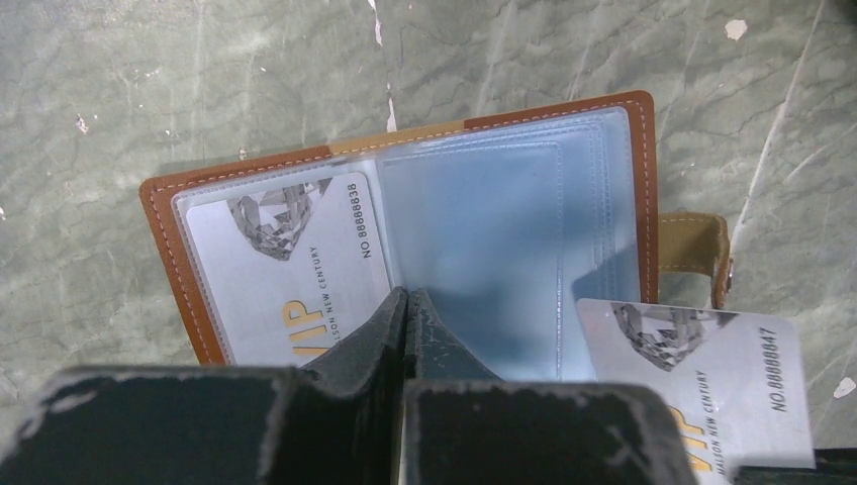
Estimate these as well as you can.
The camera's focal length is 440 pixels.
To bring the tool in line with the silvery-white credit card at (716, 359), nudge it right.
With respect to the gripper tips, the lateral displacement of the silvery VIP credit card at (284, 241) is 3.8 centimetres left.
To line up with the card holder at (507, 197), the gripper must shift right.
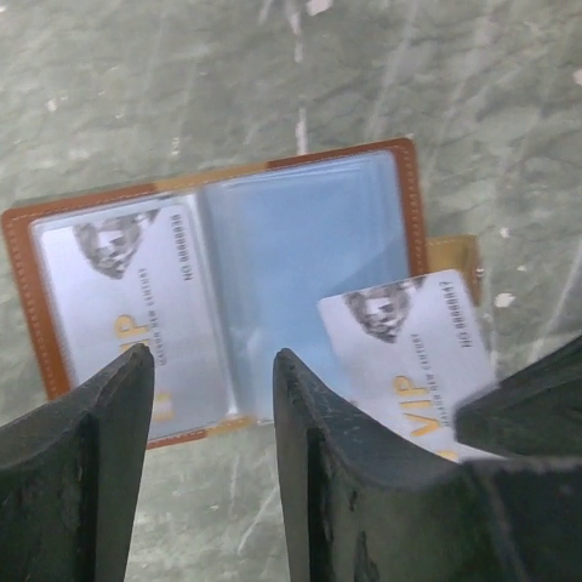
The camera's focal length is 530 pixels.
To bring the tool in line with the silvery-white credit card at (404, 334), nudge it right.
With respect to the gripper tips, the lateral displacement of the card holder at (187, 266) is 1.2 centimetres left.
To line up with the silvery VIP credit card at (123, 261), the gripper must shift left.
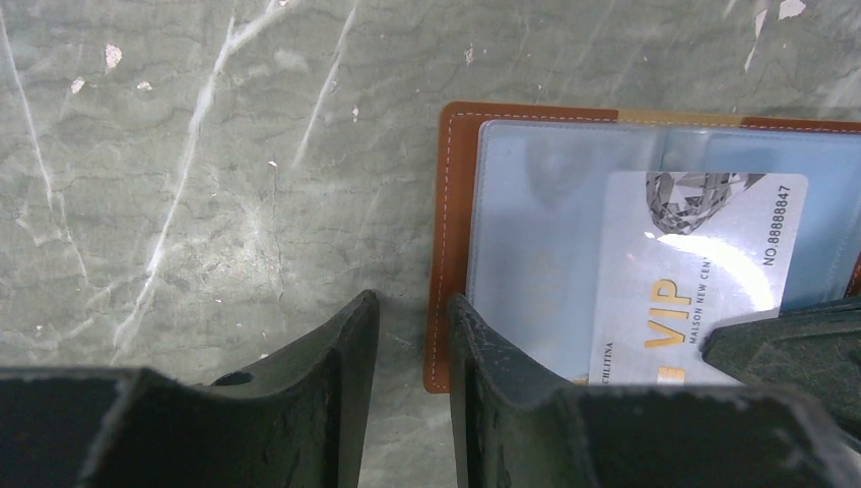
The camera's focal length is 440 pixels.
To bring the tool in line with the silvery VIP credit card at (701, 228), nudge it right.
